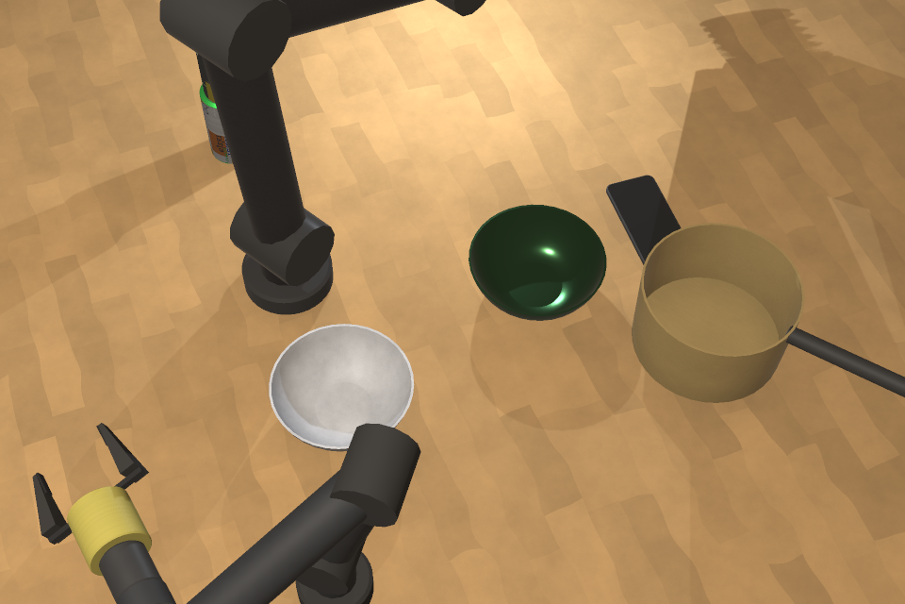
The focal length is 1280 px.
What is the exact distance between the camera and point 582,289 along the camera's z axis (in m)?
1.689

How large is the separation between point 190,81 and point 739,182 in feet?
2.685

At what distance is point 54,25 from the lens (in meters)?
1.979

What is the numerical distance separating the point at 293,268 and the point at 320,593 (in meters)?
0.408

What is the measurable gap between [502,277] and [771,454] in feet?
1.361

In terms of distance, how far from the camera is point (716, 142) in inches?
73.31

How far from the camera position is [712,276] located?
5.636 ft

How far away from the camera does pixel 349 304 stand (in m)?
1.694

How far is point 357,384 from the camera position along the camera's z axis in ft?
5.315

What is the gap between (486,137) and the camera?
186.2 cm

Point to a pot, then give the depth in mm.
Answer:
[727, 314], 1688 mm

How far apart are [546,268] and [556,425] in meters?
0.237

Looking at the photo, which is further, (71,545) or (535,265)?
(535,265)

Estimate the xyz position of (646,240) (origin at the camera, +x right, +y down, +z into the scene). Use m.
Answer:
(0.264, -0.084, 1.750)

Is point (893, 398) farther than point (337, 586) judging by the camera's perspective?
Yes

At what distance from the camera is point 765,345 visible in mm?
1662

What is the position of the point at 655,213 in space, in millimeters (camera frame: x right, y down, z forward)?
(281, -122, 1776)

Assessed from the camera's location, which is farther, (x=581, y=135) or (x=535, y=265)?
(x=581, y=135)
